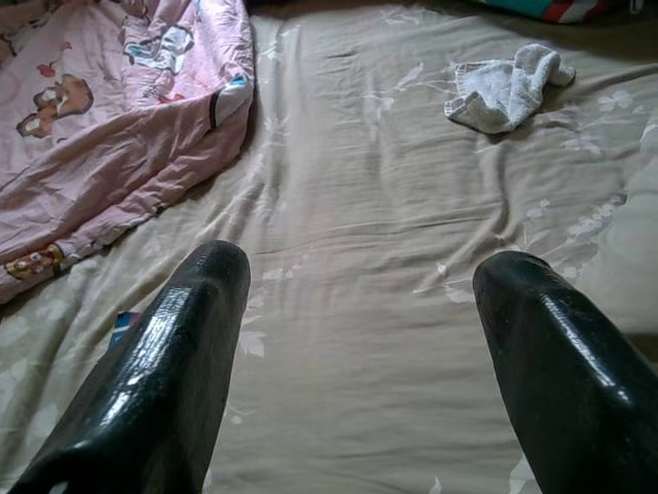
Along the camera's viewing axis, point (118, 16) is 104 cm out.
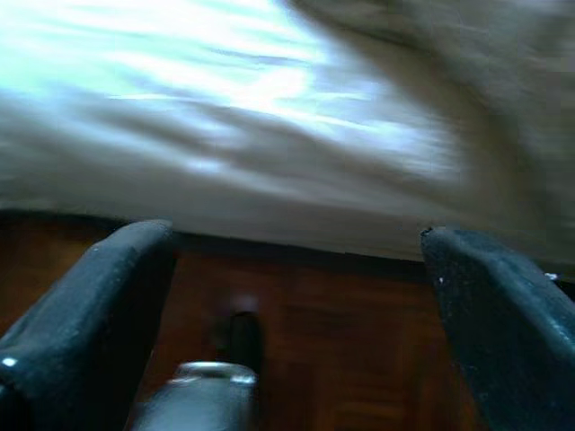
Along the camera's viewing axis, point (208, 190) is 32 cm out.
